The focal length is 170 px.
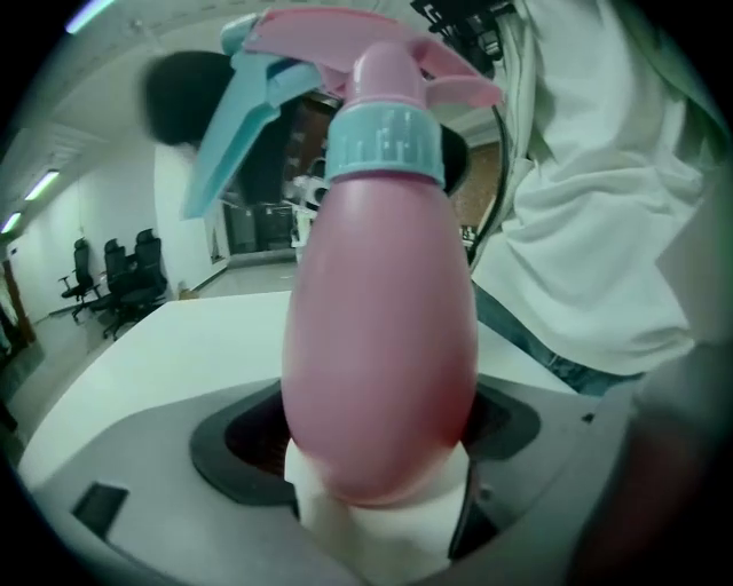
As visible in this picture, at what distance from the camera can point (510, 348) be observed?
0.226m

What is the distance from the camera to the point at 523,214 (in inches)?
6.91

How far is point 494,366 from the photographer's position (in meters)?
0.198

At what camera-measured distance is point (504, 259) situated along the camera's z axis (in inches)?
9.22
